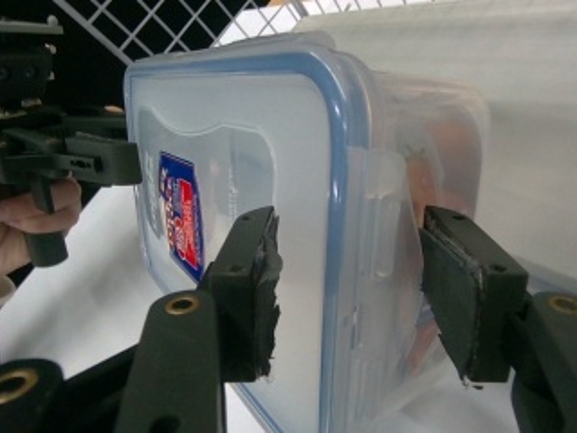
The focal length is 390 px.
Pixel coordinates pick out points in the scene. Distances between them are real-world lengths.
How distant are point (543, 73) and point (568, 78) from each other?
0.49 inches

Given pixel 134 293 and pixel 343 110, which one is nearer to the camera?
pixel 343 110

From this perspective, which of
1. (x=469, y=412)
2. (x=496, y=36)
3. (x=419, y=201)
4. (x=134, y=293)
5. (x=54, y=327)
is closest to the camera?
(x=419, y=201)

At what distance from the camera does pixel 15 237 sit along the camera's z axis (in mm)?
294

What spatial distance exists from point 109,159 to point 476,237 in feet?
0.622

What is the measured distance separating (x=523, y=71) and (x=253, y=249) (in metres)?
0.181

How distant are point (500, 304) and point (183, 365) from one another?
5.6cm

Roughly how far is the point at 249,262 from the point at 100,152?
0.559 feet

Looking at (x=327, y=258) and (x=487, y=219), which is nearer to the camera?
(x=327, y=258)

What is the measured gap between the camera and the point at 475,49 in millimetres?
211

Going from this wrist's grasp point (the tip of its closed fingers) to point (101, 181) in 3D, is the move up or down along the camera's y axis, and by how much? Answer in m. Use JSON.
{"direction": "up", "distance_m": 0.028}

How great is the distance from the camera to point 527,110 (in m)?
0.174

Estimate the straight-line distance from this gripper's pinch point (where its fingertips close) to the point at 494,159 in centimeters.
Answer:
10.5

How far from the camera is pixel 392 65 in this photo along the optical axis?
0.250 metres

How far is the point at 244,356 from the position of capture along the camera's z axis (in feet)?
0.249

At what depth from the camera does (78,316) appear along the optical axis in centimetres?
37.3

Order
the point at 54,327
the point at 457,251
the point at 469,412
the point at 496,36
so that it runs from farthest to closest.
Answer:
1. the point at 54,327
2. the point at 496,36
3. the point at 469,412
4. the point at 457,251

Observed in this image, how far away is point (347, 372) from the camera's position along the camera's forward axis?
0.093 meters

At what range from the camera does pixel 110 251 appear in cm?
39.8

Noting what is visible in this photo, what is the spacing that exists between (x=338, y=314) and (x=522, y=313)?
3.8cm

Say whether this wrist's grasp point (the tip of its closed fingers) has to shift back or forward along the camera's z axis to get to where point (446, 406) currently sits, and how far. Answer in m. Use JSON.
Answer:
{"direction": "forward", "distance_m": 0.040}

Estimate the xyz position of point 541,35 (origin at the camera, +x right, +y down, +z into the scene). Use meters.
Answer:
(0.129, -0.092, 0.189)

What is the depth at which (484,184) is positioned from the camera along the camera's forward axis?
0.170m

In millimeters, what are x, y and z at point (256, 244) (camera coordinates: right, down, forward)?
(-6, 6, 81)

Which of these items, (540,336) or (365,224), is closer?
(540,336)

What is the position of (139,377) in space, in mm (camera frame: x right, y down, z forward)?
(-20, 21, 53)

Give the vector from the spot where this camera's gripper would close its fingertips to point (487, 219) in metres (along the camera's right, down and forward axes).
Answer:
(0.068, -0.007, 0.050)
